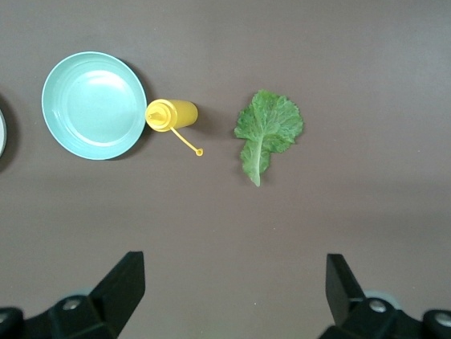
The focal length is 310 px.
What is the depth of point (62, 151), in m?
0.612
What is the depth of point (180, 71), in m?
0.581
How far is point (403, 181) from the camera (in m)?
0.596
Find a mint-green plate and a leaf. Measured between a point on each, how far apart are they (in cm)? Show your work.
Mint-green plate: at (93, 100), depth ≈ 58.8 cm
Leaf: at (270, 124), depth ≈ 57.3 cm
Difference in the image plane ≈ 33.9 cm
Depth difference = 58.8 − 57.3 = 1.5 cm
Distance = √(difference in the image plane² + depth difference²) = √(33.9² + 1.5²) = 33.9 cm
